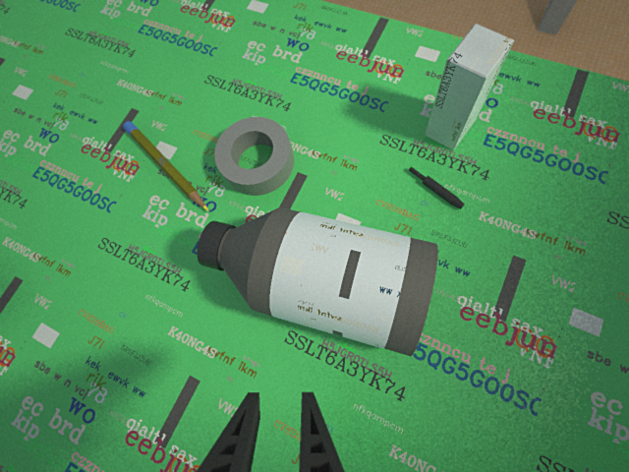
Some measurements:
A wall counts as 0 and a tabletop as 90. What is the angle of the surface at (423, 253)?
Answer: 55 degrees.
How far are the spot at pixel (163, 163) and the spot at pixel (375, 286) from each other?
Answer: 20.0 cm.
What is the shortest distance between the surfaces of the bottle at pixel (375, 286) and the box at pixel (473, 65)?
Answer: 8.8 cm.
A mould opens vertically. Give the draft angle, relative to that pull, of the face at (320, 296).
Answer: 57 degrees.
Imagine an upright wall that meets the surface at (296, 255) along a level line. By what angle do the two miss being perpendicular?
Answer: 2 degrees.
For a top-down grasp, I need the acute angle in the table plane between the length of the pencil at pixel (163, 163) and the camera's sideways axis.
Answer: 46 degrees.
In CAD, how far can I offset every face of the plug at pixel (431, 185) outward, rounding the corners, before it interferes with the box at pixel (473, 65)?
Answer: 3.0 cm.
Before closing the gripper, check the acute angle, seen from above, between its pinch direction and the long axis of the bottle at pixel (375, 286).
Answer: 17 degrees.
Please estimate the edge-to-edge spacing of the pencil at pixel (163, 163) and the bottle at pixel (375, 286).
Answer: 3.5 cm.
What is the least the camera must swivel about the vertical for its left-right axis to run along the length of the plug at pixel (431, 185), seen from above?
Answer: 44 degrees.
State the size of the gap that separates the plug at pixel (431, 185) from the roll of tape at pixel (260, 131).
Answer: 8.7 cm.
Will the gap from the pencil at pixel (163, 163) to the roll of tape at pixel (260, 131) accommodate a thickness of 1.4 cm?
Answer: Yes.
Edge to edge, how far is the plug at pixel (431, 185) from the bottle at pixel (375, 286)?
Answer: 4.9 cm.
